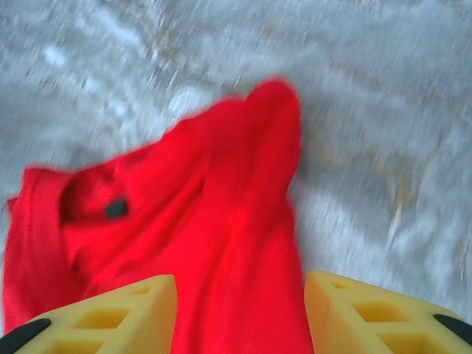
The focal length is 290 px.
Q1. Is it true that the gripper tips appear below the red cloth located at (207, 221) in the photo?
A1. Yes.

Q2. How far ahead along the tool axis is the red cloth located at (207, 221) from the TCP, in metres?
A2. Estimated 0.075 metres.

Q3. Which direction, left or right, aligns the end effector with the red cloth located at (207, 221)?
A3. Confirmed: left.

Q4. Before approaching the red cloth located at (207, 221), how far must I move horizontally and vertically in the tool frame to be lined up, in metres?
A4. You'd move 0.018 metres left and 0.025 metres down.

